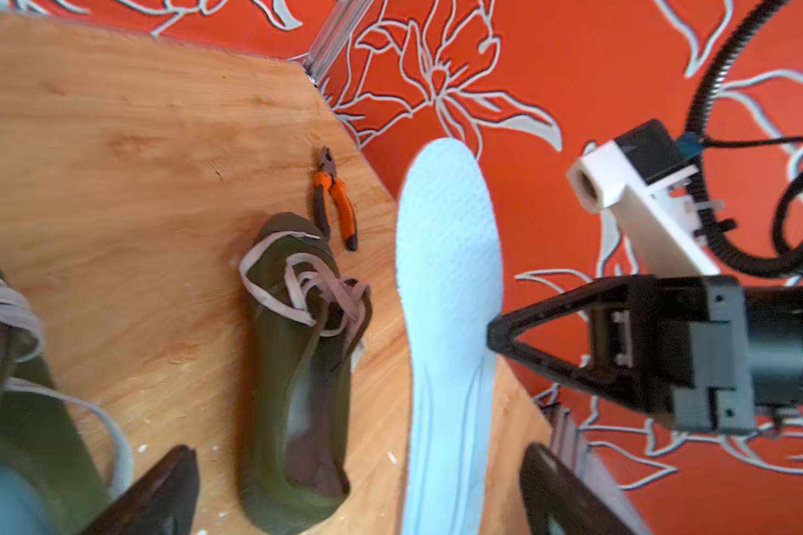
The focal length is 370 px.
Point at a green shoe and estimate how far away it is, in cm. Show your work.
Position in the image: (313, 310)
Opposite edges: (305, 529), (306, 219)
Size in the image = √((306 - 305)² + (529 - 219)²) = 310 px
Physical size ≈ 25.2 cm
Distance from the camera = focal length × physical size / size in the image = 370 × 25.2 / 310 = 30.1 cm
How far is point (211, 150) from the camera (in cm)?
41.8
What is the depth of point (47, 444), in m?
0.170
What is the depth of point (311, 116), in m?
0.600
